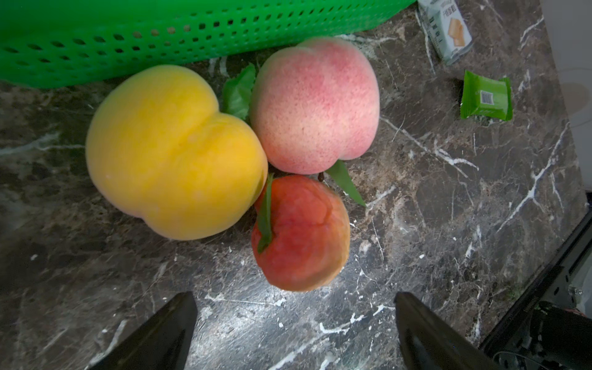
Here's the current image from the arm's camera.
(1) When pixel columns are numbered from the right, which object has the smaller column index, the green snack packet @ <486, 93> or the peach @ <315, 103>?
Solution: the green snack packet
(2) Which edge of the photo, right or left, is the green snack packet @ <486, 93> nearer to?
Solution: right
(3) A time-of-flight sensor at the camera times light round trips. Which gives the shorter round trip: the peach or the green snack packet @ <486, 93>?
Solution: the peach
